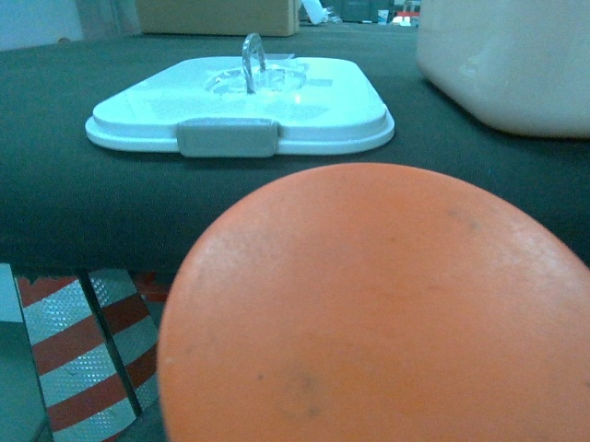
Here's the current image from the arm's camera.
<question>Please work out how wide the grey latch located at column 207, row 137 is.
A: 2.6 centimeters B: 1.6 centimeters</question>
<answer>A: 2.6 centimeters</answer>
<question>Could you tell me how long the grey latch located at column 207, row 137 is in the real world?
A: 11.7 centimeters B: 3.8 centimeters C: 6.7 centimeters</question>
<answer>C: 6.7 centimeters</answer>
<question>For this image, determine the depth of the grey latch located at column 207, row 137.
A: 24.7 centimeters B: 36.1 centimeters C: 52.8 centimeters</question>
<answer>A: 24.7 centimeters</answer>
